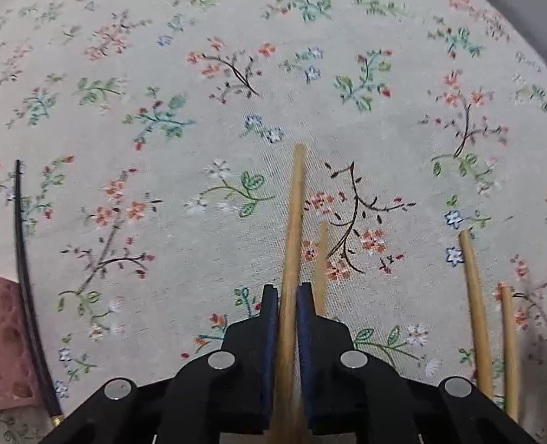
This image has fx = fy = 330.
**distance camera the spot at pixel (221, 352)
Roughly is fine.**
The depth is 81 mm.

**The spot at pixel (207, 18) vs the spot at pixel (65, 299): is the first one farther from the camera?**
Yes.

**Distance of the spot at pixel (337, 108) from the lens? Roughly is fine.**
Maybe 164 mm.

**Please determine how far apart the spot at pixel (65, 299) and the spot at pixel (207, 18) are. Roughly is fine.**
Roughly 194 mm.

